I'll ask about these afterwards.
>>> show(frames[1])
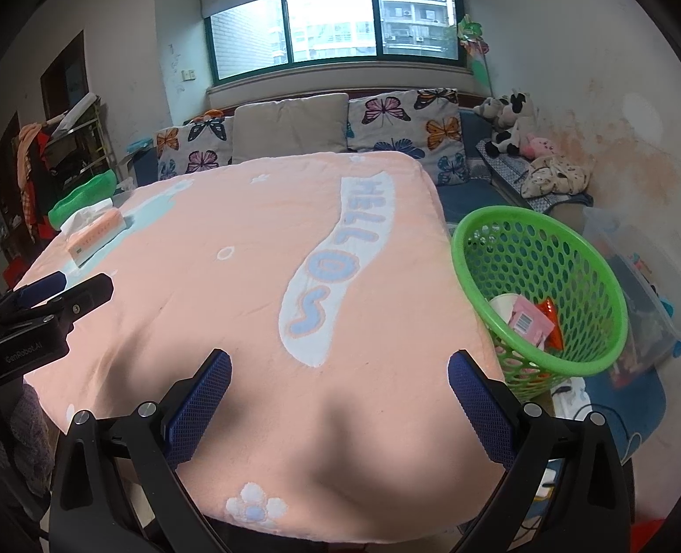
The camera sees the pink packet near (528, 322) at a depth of 30.7 cm.
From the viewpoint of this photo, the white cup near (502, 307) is 38.5 cm away.
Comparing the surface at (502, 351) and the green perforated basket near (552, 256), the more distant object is the green perforated basket near (552, 256).
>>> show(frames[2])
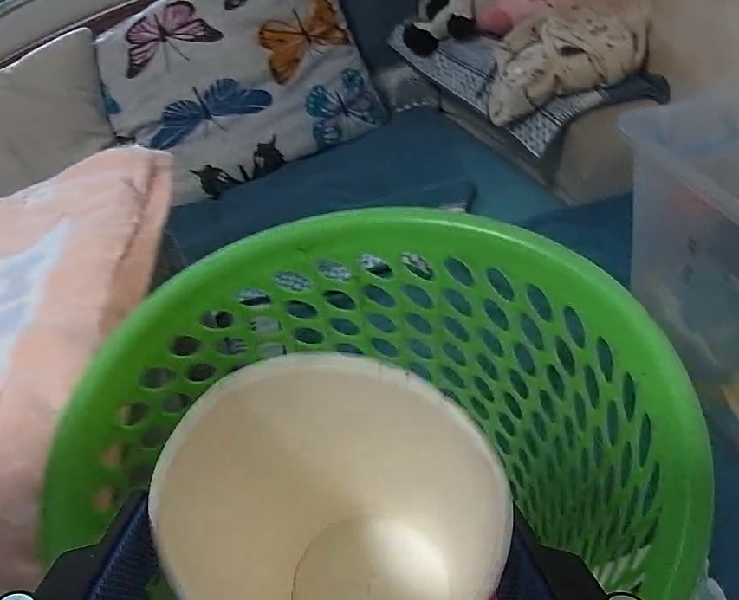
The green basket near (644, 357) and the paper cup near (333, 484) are 15.2 cm apart.
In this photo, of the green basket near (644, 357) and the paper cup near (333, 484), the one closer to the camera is the paper cup.
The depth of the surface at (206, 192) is 107.6 cm.
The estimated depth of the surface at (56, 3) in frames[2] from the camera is 143.4 cm.
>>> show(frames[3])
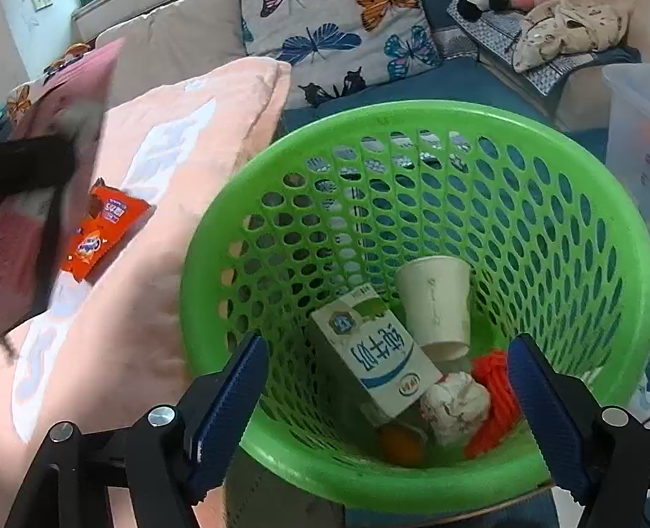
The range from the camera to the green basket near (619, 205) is 17.2 cm.
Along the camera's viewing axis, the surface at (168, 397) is 17.0 cm out.
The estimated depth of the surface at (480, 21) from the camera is 91.1 cm.
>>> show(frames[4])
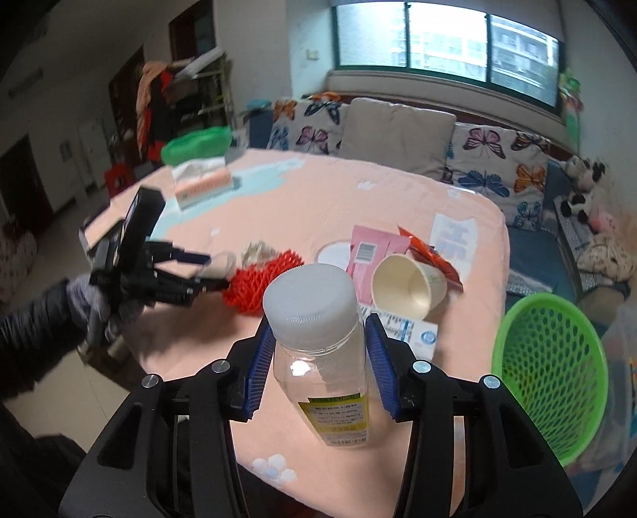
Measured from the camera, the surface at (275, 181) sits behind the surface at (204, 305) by 28.7 cm.
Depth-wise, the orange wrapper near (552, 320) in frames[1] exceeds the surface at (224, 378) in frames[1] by 20.8 cm.
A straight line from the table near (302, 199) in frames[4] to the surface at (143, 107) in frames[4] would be 167.0 cm long.
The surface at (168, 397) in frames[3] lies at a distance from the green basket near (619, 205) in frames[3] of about 26.7 cm.
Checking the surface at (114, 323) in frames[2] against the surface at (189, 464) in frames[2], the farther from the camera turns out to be the surface at (114, 323) in frames[2].
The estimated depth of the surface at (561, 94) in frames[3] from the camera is 64.2 cm.
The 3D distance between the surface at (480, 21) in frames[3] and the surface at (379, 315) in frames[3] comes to 105.6 cm.
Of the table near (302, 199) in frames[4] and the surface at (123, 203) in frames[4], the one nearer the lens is the table near (302, 199) in frames[4].
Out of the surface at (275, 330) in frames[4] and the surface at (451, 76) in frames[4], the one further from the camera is the surface at (451, 76) in frames[4].
